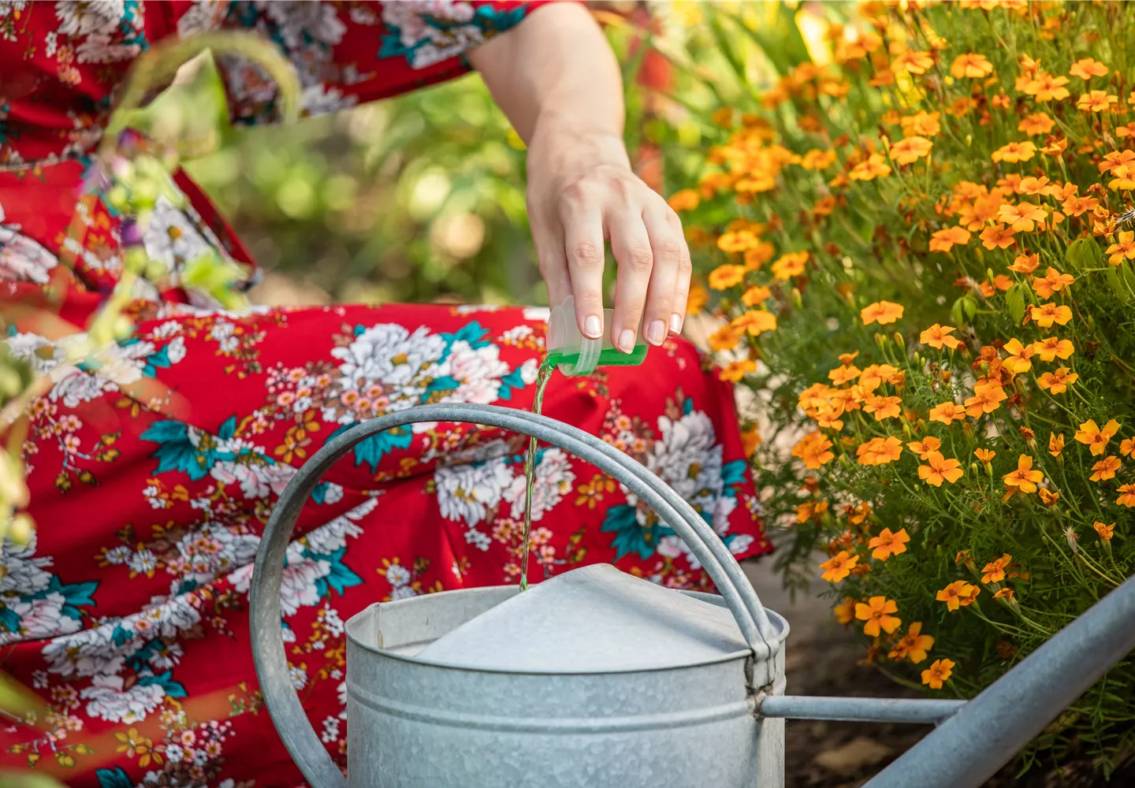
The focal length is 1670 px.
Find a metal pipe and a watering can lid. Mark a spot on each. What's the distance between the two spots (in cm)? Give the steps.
Metal pipe: pixel (857, 708), depth ≈ 85.9 cm
Watering can lid: pixel (591, 628), depth ≈ 92.0 cm
Gap across the image ≈ 13.9 cm
Depth gap = 92.0 - 85.9 = 6.1 cm
Straight-line distance = sqrt(gap across the image^2 + depth gap^2) = sqrt(13.9^2 + 6.1^2) = 15.2 cm
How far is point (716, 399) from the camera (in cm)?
131.7
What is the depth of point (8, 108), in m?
1.24
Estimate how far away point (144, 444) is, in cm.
118.3
